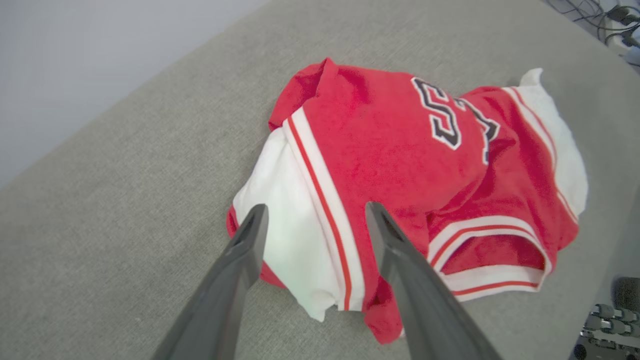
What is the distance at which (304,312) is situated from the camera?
18.4 centimetres

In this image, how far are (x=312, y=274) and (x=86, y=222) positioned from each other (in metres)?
0.198

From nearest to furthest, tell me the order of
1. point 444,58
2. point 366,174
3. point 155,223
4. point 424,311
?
1. point 424,311
2. point 366,174
3. point 155,223
4. point 444,58

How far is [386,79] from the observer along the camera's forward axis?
191 millimetres

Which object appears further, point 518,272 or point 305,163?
point 518,272

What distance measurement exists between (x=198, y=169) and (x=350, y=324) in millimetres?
179

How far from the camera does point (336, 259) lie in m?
0.150

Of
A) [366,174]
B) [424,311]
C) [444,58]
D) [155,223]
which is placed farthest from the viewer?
[444,58]

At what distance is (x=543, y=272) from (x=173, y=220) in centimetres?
31.2

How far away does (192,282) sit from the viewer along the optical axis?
0.186 metres

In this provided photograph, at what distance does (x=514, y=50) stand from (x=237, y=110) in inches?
14.26

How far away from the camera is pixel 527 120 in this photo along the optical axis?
8.72 inches

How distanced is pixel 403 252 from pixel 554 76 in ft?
1.303

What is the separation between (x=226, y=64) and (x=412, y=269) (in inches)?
11.14

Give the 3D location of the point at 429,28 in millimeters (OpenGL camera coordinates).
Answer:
(143, 190, -315)

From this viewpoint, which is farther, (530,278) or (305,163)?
(530,278)

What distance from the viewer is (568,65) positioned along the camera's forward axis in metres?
0.320

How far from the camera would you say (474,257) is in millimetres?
207

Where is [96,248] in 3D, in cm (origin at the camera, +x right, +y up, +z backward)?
(-18.0, -6.0, -19.3)

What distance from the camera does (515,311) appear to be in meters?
0.206

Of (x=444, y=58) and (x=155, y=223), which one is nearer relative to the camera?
(x=155, y=223)

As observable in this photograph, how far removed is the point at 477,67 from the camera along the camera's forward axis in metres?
0.294

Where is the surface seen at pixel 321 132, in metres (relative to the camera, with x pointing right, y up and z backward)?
(0.002, 0.029, -0.172)
